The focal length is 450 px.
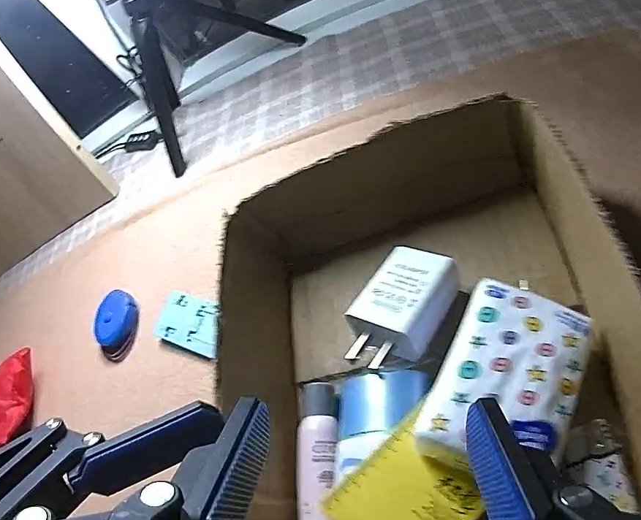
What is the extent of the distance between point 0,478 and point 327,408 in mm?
151

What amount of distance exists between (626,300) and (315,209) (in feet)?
0.541

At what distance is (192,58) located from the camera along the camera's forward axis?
51.2 centimetres

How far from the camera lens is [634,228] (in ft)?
0.619

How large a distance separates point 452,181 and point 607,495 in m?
0.172

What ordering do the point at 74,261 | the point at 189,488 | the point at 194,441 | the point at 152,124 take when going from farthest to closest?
the point at 152,124, the point at 74,261, the point at 194,441, the point at 189,488

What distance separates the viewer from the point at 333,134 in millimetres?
335

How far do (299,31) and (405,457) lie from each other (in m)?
0.446

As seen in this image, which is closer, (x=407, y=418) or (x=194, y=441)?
(x=194, y=441)

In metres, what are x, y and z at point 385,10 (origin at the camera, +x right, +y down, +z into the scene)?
(0.061, -0.259, 0.411)

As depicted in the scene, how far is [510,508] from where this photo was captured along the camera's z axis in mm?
72

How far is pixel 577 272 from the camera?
0.183m

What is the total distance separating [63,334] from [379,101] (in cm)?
37.7

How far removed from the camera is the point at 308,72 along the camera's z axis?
1.347 feet

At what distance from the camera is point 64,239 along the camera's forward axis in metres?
0.522

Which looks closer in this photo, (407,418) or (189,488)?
(189,488)

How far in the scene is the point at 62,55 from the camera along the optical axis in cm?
47.3

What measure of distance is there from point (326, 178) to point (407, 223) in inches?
2.19

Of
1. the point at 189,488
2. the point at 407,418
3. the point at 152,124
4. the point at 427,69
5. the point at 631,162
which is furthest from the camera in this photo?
the point at 152,124

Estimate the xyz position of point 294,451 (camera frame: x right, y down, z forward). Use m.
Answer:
(-0.015, 0.097, 0.214)

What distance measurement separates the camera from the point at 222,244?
230 mm

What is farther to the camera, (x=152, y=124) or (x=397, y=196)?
(x=152, y=124)

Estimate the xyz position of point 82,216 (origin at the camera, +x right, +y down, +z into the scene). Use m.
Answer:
(-0.302, -0.058, 0.513)
